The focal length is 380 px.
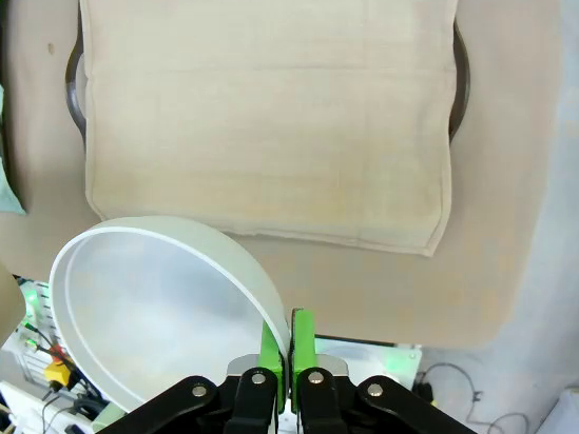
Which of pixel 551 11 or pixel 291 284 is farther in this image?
pixel 291 284

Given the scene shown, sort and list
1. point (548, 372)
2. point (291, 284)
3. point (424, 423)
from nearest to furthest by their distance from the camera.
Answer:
point (424, 423) → point (291, 284) → point (548, 372)

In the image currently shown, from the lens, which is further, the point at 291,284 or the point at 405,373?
the point at 405,373

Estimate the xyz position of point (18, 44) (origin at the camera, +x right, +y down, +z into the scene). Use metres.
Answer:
(-0.372, -0.243, 0.397)

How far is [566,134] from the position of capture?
1.09m

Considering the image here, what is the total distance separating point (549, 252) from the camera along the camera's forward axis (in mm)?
1246

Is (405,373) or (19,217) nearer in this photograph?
(19,217)

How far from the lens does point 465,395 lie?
1545mm

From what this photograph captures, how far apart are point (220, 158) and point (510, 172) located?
0.31 meters

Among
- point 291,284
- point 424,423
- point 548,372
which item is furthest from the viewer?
point 548,372

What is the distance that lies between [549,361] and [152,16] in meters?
1.93

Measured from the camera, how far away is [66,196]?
463mm

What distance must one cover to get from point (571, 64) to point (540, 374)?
1.36 m

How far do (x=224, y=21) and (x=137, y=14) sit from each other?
0.338 feet

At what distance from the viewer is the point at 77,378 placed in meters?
0.77

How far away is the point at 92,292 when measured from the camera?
0.524 ft

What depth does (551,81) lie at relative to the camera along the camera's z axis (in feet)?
1.01

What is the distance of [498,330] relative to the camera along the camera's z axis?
16.35 inches

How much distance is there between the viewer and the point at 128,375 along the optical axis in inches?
6.70

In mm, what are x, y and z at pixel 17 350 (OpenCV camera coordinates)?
(-665, 322, 729)

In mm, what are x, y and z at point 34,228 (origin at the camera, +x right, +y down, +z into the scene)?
(-391, 14, 498)

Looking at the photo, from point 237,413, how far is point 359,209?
313mm

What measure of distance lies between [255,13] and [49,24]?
0.28 metres
